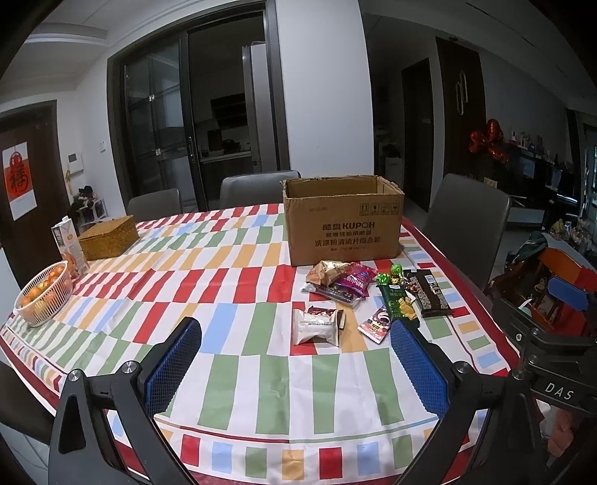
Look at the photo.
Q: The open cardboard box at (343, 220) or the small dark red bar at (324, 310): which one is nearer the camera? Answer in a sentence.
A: The small dark red bar is the nearer one.
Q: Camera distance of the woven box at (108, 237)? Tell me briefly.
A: About 57.4 cm.
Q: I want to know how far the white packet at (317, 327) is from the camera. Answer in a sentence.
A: The depth is 29.3 cm.
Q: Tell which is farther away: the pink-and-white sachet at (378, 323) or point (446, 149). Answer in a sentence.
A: Point (446, 149) lies farther out.
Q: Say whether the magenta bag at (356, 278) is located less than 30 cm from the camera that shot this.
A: No.
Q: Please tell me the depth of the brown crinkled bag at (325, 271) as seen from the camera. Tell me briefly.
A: 38.4 cm, roughly.
